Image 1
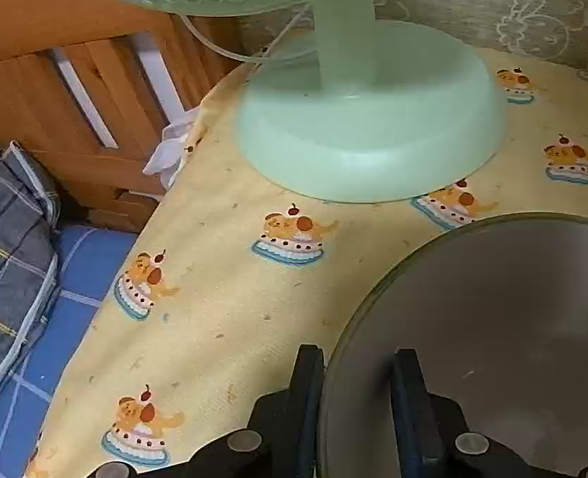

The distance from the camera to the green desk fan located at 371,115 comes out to 229 mm.
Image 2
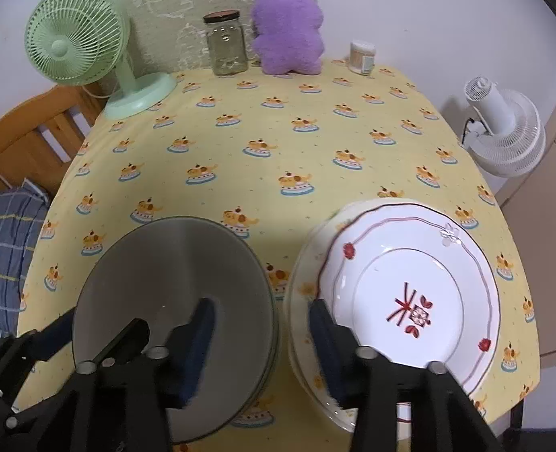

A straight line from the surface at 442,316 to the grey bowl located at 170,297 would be 222 mm long.
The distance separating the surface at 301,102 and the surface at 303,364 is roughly 370 mm.
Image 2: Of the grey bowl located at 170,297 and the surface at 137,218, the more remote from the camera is the surface at 137,218.
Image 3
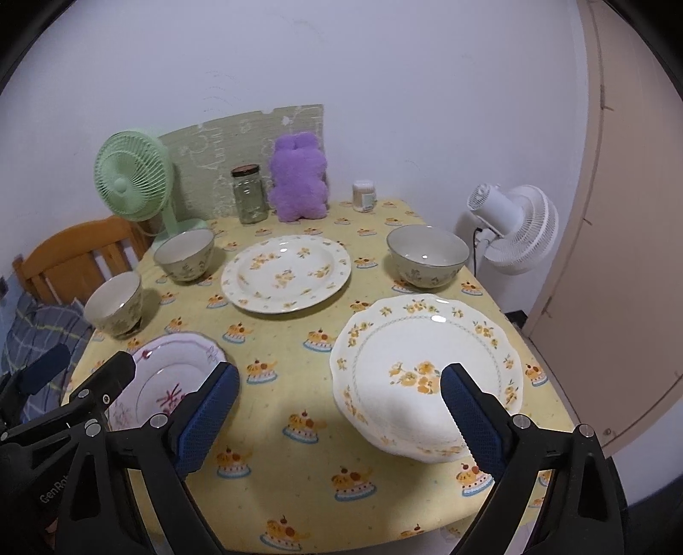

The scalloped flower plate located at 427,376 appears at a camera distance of 271 mm.
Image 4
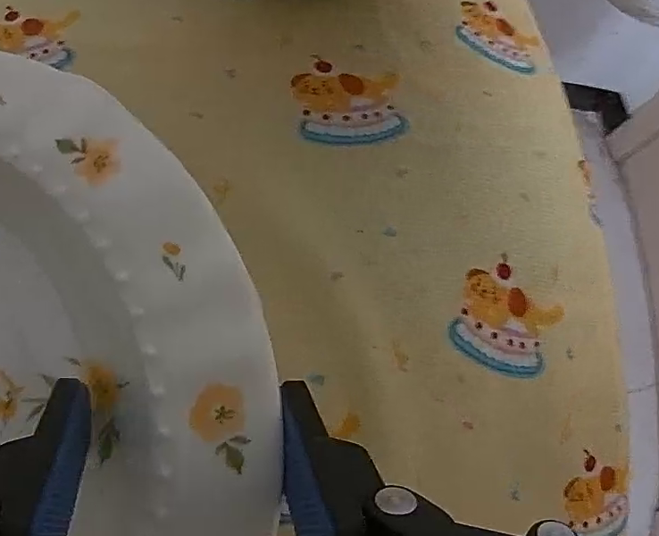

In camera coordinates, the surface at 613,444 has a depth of 174 mm.
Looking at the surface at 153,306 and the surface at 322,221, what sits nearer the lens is the surface at 153,306.
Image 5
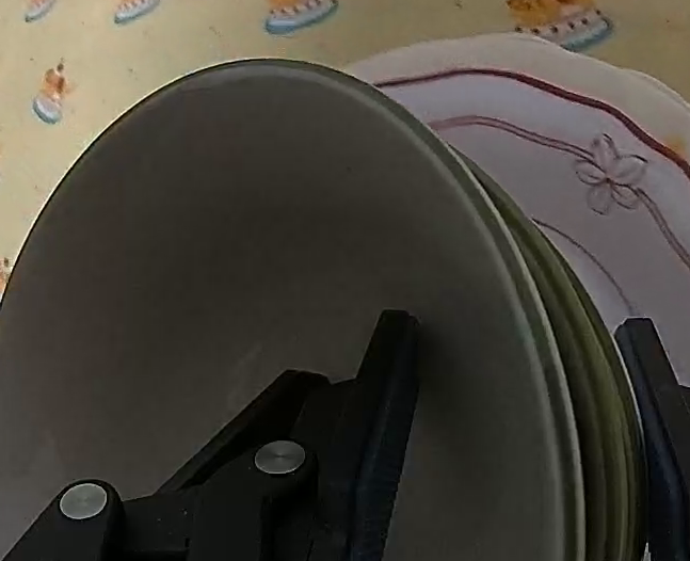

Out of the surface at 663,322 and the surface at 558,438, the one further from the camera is the surface at 663,322.
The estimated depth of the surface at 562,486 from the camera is 67 mm.
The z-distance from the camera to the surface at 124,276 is 134 mm.
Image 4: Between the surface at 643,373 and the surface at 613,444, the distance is 1076 mm.
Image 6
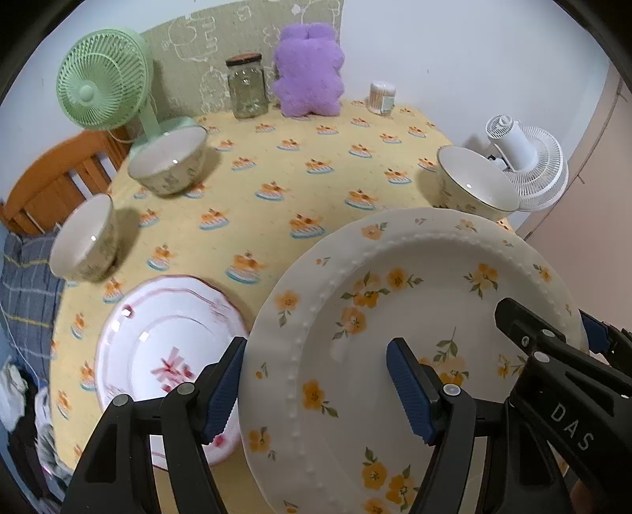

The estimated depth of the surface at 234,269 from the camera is 242 mm.
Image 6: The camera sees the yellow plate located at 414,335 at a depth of 127 mm.
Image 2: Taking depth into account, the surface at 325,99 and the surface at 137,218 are 342 mm apart.
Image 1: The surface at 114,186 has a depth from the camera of 660 mm.
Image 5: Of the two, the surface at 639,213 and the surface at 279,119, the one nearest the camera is the surface at 279,119.
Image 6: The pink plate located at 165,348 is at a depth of 192 mm.
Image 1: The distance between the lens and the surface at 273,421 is 90 mm.
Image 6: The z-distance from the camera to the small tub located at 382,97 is 394 mm.
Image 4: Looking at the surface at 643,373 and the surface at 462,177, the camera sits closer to the surface at 462,177.
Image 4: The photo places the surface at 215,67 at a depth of 173 mm.
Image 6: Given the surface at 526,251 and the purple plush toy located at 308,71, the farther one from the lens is the purple plush toy located at 308,71.
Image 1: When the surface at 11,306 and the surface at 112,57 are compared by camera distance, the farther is the surface at 11,306.
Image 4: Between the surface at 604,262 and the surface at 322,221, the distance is 112 mm.
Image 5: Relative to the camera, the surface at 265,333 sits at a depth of 140 mm.
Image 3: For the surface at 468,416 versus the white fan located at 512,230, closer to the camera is the surface at 468,416.
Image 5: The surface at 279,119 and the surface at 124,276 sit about 55 mm from each other.
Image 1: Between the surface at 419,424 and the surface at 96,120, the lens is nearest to the surface at 419,424.
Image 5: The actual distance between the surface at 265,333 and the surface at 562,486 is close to 84 mm.
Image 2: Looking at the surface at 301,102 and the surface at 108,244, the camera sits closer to the surface at 108,244.
